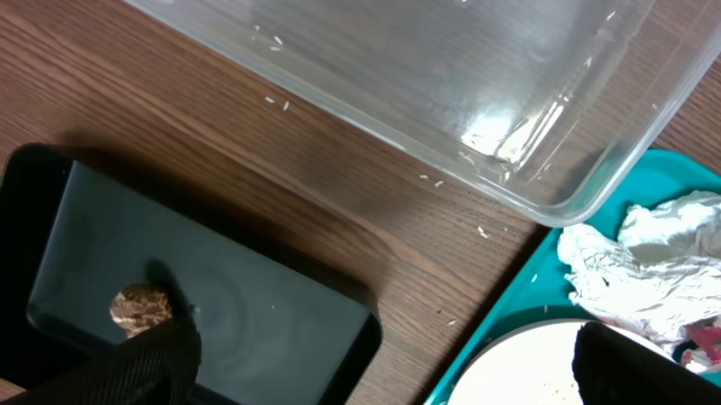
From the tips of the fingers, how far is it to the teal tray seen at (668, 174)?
261 millimetres
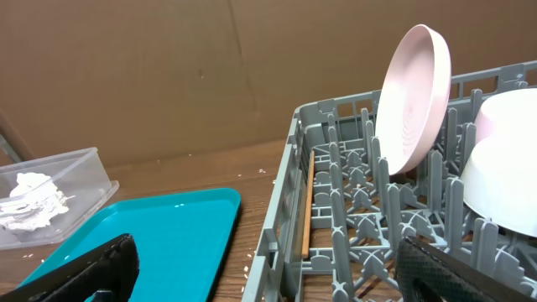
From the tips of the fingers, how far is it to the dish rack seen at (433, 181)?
268 millimetres
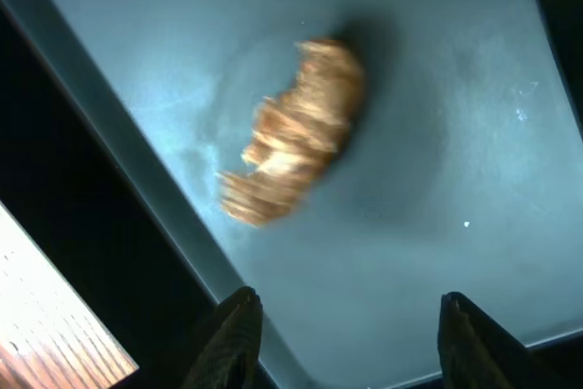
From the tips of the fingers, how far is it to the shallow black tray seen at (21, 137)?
131 millimetres
